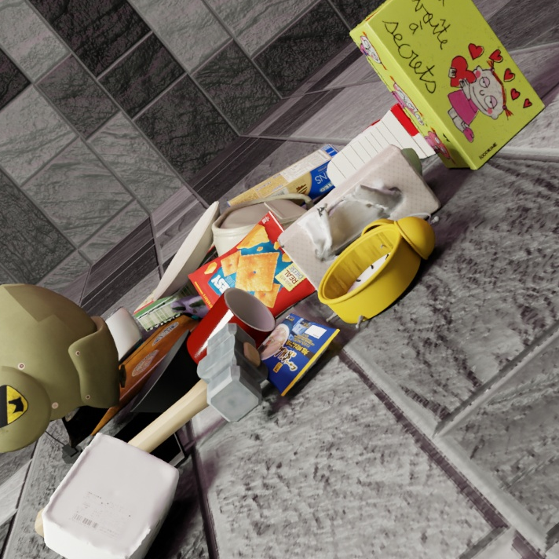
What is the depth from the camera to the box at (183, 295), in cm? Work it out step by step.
Edge pixels: (134, 318), (215, 252)
True span across the view ~ 18.8 cm
Apparent span = sqrt((215 - 134)**2 + (318 - 252)**2) = 104 px
Focal length ~ 720 px
Depth = focal length * true span / apparent span = 720 * 18.8 / 104 = 130.2 cm
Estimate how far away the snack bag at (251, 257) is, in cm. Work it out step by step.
Edge pixels: (199, 295), (288, 223)
True span across the view ~ 15.0 cm
Apparent span = sqrt((288 - 199)**2 + (295 - 223)**2) = 114 px
Depth = focal length * true span / apparent span = 720 * 15.0 / 114 = 94.7 cm
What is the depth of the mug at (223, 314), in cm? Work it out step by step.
Edge pixels: (254, 296), (196, 363)
True span across the view ~ 10.7 cm
Apparent span = sqrt((254 - 196)**2 + (363 - 296)**2) = 89 px
Depth = focal length * true span / apparent span = 720 * 10.7 / 89 = 86.6 cm
